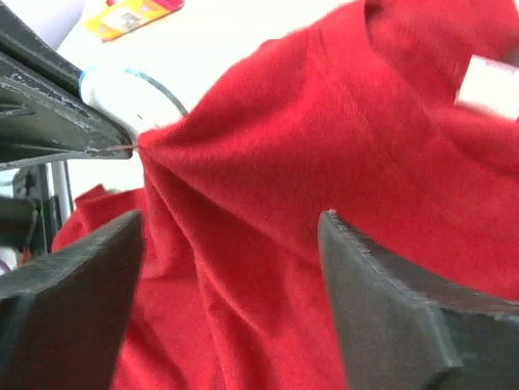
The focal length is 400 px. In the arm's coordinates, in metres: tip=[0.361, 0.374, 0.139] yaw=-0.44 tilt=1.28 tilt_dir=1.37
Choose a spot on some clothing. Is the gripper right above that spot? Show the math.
Clothing: at (222, 360)
Spot straight below the gripper: (359, 253)
Gap right in the picture: about -0.097 m
Gap up in the picture: about -0.063 m
Picture right, in the arm's axes = (cos(yaw), sin(yaw)) = (cos(-0.44), sin(-0.44)) = (0.905, -0.426)
Picture up, in the arm's axes = (-sin(yaw), cos(yaw)) = (0.426, 0.905)
Move = gap right * picture right + gap up * picture up = -0.097 * (0.905, -0.426) + (-0.063) * (0.426, 0.905) = (-0.115, -0.016) m
Target = tip + move = (0.361, 0.374) + (-0.115, -0.016) = (0.246, 0.358) m
Distance to move = sqrt((-0.115)^2 + (-0.016)^2) = 0.116 m
Lined up (within 0.02 m)? 0.116 >= 0.02, so no
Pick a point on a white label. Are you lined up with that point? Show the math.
White label: at (494, 89)
Spot straight below the gripper: (359, 253)
Gap right in the picture: about 0.083 m
Gap up in the picture: about 0.079 m
Picture right, in the arm's axes = (cos(yaw), sin(yaw)) = (cos(-0.44), sin(-0.44)) = (0.905, -0.426)
Picture up, in the arm's axes = (-sin(yaw), cos(yaw)) = (0.426, 0.905)
Move = gap right * picture right + gap up * picture up = 0.083 * (0.905, -0.426) + 0.079 * (0.426, 0.905) = (0.109, 0.036) m
Target = tip + move = (0.361, 0.374) + (0.109, 0.036) = (0.470, 0.410) m
Distance to move = sqrt(0.109^2 + 0.036^2) = 0.115 m
Lined up (within 0.02 m)? 0.115 >= 0.02, so no
